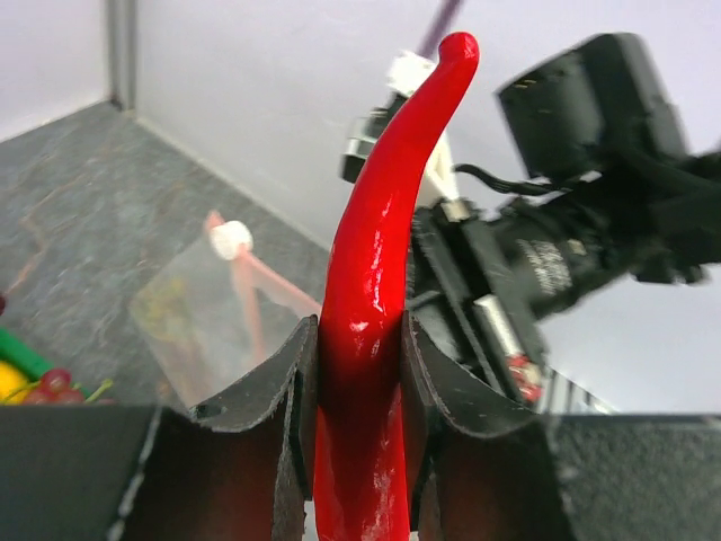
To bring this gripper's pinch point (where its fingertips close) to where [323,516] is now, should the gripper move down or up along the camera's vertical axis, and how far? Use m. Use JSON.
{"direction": "down", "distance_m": 0.049}

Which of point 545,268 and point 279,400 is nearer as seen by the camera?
point 279,400

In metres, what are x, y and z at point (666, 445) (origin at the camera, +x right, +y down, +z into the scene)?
(0.022, 0.013, 0.032)

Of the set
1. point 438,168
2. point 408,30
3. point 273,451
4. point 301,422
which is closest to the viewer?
point 273,451

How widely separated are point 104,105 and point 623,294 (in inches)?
28.12

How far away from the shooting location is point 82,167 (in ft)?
1.72

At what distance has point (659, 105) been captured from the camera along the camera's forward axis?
0.21 m

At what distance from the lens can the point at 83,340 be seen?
1.356 ft

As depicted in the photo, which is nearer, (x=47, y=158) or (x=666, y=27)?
(x=666, y=27)

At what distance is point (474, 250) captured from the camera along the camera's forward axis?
0.637ft

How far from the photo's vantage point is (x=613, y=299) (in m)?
0.53

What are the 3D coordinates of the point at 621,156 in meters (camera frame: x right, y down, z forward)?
(0.123, -0.056, 0.211)

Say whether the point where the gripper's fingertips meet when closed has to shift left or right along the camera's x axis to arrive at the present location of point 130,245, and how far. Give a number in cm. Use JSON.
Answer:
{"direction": "left", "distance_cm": 26.3}

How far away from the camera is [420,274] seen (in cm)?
20.9

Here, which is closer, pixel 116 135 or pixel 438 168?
pixel 438 168

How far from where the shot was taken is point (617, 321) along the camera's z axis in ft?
1.78

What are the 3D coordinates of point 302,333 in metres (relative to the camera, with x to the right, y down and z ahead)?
(-0.018, 0.017, 0.125)

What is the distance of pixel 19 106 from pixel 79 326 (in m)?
0.29

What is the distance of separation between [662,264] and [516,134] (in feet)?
0.33

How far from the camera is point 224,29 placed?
1.683 feet

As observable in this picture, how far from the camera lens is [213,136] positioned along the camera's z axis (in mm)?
616

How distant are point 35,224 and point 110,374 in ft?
0.63

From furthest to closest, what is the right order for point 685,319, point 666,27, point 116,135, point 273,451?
point 116,135 → point 685,319 → point 666,27 → point 273,451

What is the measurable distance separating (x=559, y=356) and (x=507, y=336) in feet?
1.58

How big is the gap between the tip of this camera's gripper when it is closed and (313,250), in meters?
0.45

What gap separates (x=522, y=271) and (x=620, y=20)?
0.988ft

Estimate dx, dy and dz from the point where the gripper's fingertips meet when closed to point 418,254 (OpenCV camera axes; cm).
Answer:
(2.6, -2.7, 5.8)
